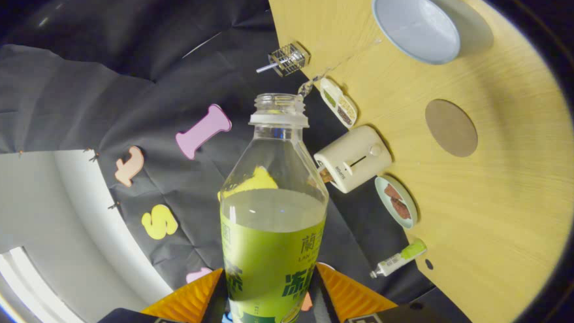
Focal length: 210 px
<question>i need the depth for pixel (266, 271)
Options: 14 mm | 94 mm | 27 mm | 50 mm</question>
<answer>94 mm</answer>
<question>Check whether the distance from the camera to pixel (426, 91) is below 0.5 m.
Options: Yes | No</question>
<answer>Yes</answer>
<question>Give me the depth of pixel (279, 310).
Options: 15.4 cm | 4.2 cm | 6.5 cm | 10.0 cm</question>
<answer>10.0 cm</answer>
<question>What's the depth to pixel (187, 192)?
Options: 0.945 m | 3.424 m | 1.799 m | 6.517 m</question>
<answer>0.945 m</answer>
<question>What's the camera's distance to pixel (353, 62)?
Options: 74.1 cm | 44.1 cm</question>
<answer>44.1 cm</answer>
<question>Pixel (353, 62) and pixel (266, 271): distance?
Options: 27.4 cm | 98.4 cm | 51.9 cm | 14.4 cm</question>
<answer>51.9 cm</answer>
